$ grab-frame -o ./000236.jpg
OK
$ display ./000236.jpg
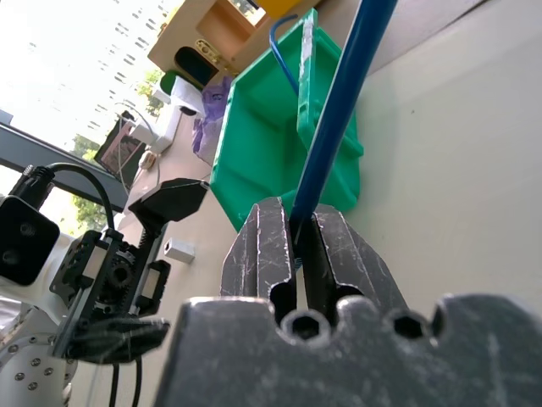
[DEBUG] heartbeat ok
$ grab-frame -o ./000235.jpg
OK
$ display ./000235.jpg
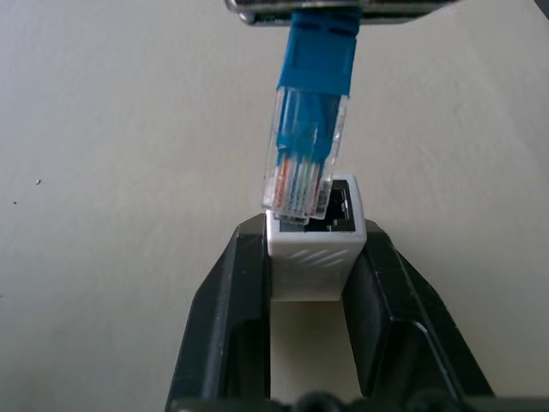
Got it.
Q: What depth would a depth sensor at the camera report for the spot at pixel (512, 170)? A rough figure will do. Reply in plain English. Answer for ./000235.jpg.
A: Its depth is about 5 inches.
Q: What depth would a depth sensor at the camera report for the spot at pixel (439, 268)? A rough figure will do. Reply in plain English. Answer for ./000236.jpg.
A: That's 8 inches.
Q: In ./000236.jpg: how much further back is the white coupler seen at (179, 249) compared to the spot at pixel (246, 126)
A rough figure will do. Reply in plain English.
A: It's 5 inches farther away.
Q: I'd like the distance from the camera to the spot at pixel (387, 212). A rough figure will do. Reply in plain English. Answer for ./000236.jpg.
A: Its depth is about 10 inches.
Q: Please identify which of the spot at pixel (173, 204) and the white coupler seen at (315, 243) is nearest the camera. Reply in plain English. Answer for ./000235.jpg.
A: The closer one is the white coupler seen at (315, 243).
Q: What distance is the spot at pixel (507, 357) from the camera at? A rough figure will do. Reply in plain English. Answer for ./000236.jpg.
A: Looks like 2 inches.
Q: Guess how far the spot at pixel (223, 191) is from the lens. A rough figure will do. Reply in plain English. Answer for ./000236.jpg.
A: Maybe 12 inches.
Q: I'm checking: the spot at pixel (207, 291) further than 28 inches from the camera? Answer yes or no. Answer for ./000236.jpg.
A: No.
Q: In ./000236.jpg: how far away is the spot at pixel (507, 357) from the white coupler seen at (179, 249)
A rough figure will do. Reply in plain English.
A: ~18 inches
